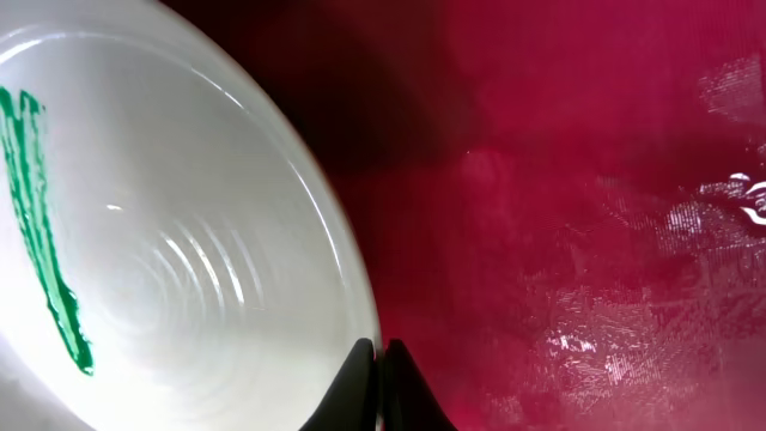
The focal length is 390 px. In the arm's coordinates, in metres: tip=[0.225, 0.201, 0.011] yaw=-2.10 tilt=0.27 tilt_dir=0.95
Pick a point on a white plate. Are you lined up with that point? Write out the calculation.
White plate: pixel (213, 275)
Going straight down, the gripper lands at: (397, 309)
Gap right in the image ≈ -0.056 m
Gap up in the image ≈ 0.006 m
Image right, in the arm's axes = (cos(yaw), sin(yaw)) = (cos(-2.10), sin(-2.10)) = (-0.505, -0.863)
Image up, in the arm's axes = (-sin(yaw), cos(yaw)) = (0.863, -0.505)
Move = gap right * image right + gap up * image up = -0.056 * (-0.505, -0.863) + 0.006 * (0.863, -0.505) = (0.033, 0.045) m
Goal = tip + move = (0.225, 0.201) + (0.033, 0.045) = (0.258, 0.246) m
Length of the move = sqrt(0.033^2 + 0.045^2) = 0.056 m
Lined up (within 0.02 m)? 0.056 >= 0.02, so no
